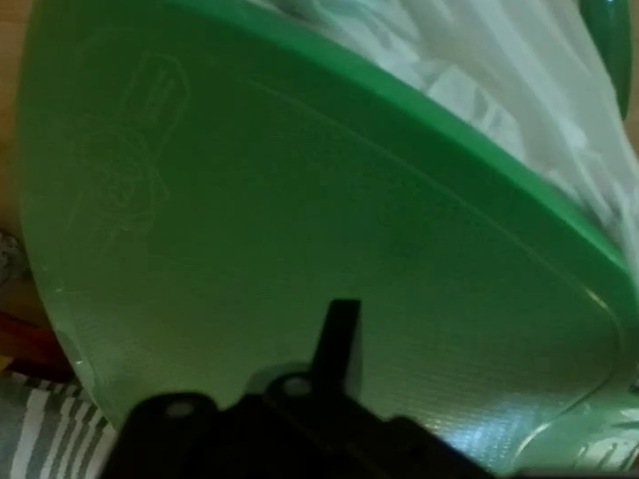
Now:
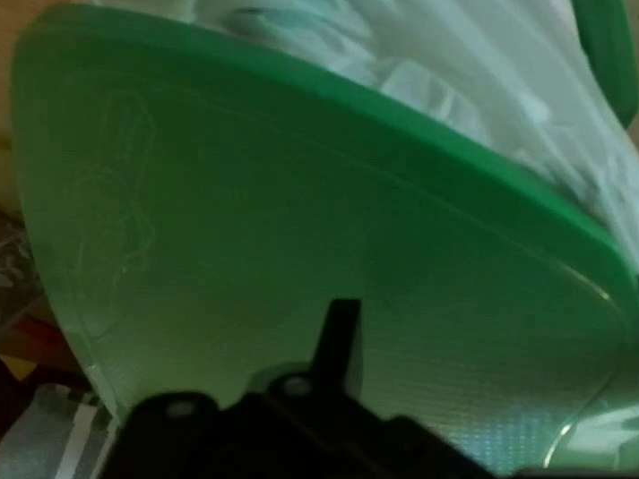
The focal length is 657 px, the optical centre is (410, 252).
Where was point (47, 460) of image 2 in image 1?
[5, 444]
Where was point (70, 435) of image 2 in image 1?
[24, 419]
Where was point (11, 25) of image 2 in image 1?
out of view
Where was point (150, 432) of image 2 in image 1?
on the gripper
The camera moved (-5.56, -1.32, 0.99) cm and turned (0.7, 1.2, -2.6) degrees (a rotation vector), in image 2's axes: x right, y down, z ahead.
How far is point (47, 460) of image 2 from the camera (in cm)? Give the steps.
In image 1: (5, 444)
Lens distortion: small
Without the rotation = (5, 444) rotated by (-0.7, -1.2, 2.6) degrees = (-24, 436)
Parallax in x = -24 - 47 = -71 px
Pixels from centre = -24 - 410 = -434 px
Depth = (focal length * move right - pixels from centre * move ahead) / parallax = (657 * (-5.56) - (-434) * 0.99) / (-71) = (-3652.92 - (-429.66)) / (-71) = -3223.26 / (-71) = 45.4 cm
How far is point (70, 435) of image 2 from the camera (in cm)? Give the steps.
In image 1: (24, 419)
Lens distortion: small
Without the rotation = (24, 419) rotated by (-0.7, -1.2, 2.6) degrees = (-3, 411)
Parallax in x = -3 - 70 = -73 px
Pixels from centre = -3 - 410 = -413 px
Depth = (focal length * move right - pixels from centre * move ahead) / parallax = (657 * (-5.56) - (-413) * 0.99) / (-73) = (-3652.92 - (-408.87)) / (-73) = -3244.05 / (-73) = 44.4 cm
